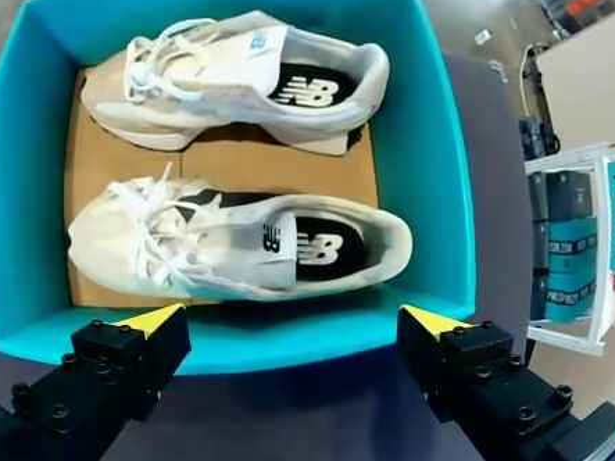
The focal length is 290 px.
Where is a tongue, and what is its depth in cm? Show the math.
Position in the image: (254, 254)
Edges: (197, 250), (296, 250)
Apparent span = 296 − 197 = 99 px
Real span ≈ 6.5 cm
Depth = focal length × real span / apparent span = 290 × 6.5 / 99 = 19.0 cm
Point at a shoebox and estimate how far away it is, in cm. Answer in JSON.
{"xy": [45, 160], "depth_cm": 21.2}
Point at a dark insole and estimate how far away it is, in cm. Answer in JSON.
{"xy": [332, 252], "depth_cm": 25.6}
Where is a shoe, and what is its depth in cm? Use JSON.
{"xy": [310, 88], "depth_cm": 26.3}
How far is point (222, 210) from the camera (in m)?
0.196
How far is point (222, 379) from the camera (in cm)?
26.9
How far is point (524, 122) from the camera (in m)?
1.070
